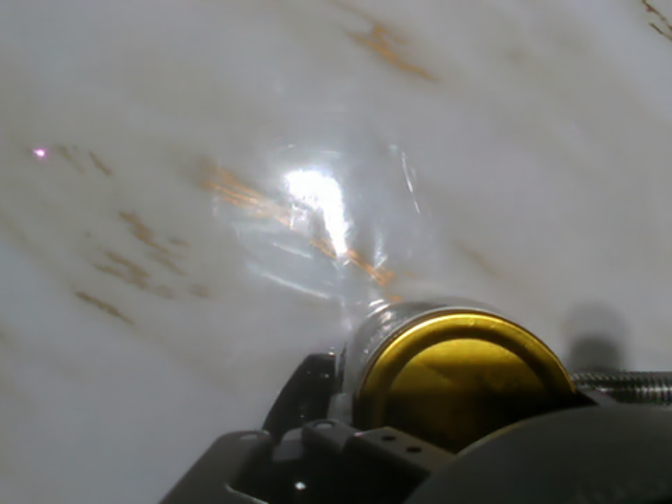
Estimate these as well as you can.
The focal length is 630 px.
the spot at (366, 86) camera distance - 0.295 m
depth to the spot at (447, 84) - 0.295 m
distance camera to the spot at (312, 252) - 0.290 m
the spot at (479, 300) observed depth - 0.289 m
